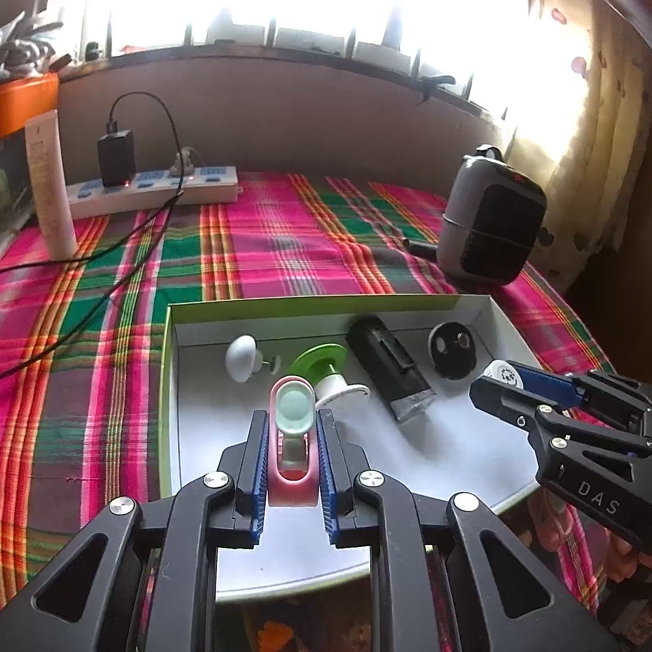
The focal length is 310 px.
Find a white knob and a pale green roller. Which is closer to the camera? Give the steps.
White knob: pixel (244, 358), depth ≈ 16.1 cm
Pale green roller: pixel (294, 409), depth ≈ 11.2 cm
Comparison: 11.2 < 16.1
Closer to the camera: pale green roller
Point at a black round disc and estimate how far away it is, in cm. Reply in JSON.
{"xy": [455, 348], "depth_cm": 19.4}
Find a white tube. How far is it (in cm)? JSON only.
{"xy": [50, 183], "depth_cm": 18.2}
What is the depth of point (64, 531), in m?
0.10
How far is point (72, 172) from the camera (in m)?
0.38
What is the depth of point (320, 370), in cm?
16.1
